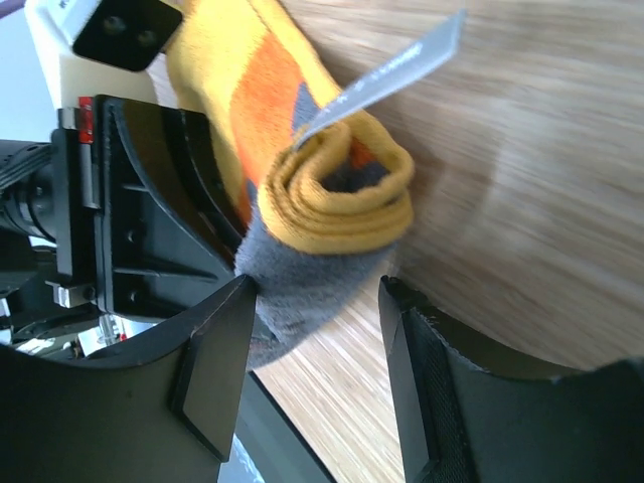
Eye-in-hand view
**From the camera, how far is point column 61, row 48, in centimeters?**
16.8 cm.

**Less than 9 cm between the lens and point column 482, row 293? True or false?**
False.

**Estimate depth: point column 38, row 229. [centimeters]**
20.8 cm.

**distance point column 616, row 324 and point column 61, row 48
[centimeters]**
22.2 cm.

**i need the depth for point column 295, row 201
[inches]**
4.5 in.

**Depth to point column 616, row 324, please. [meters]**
0.093 m.

